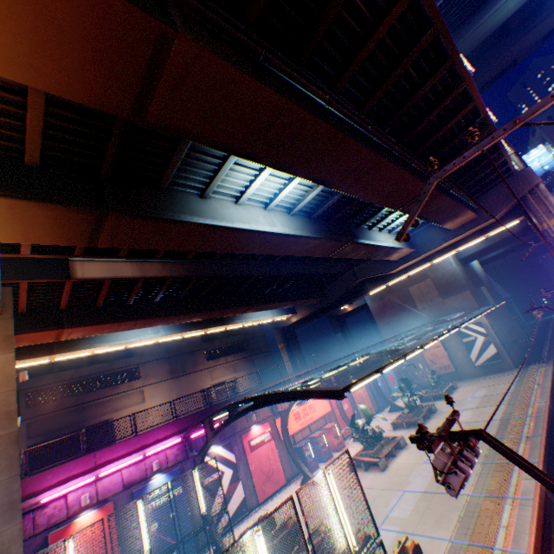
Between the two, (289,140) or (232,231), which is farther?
(232,231)

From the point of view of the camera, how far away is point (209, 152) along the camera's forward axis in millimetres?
9773

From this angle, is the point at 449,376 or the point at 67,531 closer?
the point at 67,531

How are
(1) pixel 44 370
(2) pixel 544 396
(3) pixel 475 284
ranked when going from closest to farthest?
1. (2) pixel 544 396
2. (1) pixel 44 370
3. (3) pixel 475 284

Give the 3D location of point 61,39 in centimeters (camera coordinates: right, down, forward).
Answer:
(-356, -393, 458)

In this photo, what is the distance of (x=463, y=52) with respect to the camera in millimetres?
27734

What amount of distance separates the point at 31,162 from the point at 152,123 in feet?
13.2

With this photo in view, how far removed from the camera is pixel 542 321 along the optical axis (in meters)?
51.8

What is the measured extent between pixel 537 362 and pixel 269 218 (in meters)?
32.1

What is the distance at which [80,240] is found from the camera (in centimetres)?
926

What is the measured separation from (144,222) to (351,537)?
11.2 meters

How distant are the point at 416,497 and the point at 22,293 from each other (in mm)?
21788

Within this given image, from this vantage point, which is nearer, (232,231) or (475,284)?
(232,231)

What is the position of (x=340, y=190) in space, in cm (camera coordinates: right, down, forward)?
(274, -371, 1195)

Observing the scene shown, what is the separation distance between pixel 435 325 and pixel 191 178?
77.8 feet

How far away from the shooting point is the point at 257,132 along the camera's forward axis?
25.0 ft

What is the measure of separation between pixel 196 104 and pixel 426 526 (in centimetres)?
1721

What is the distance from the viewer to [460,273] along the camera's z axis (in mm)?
33062

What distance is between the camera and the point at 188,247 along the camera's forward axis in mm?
12000

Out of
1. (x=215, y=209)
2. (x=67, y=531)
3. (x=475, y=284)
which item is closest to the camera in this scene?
(x=215, y=209)

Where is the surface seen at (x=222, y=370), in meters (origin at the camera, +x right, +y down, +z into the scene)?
(-8.64, 14.99, 44.22)

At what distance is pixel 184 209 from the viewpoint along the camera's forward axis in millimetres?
10461

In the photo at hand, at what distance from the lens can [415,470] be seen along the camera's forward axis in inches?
636
